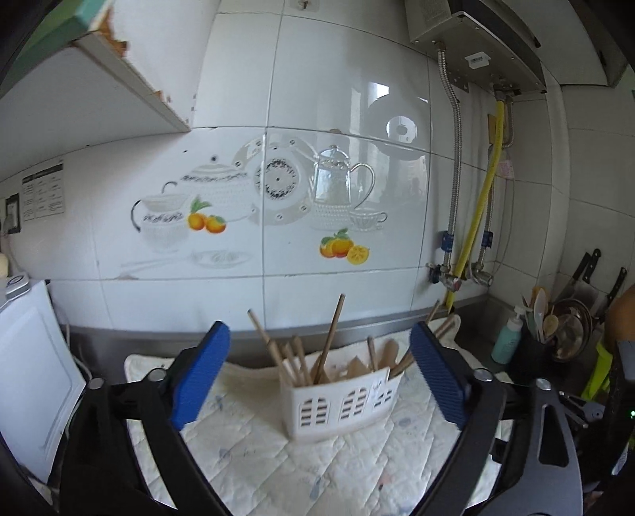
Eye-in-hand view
Which sits in front relative to the camera, the spot at (349, 403) or the spot at (333, 291)? Answer: the spot at (349, 403)
When you look at this picture and think about how far things are from the camera, which would you say is nearer, the spot at (278, 257) or the spot at (445, 258)? Answer: the spot at (278, 257)
Work out whether the spot at (268, 414) or the spot at (447, 251) is the more distant one. Answer: the spot at (447, 251)
Tell me the distance between the spot at (349, 403) and the spot at (333, 291). Answer: approximately 215 millimetres
Could you estimate how far the spot at (233, 303) is from the camera? Answer: approximately 413 millimetres
The spot at (233, 303) is how far from the spot at (268, 414)? Answer: approximately 212 millimetres
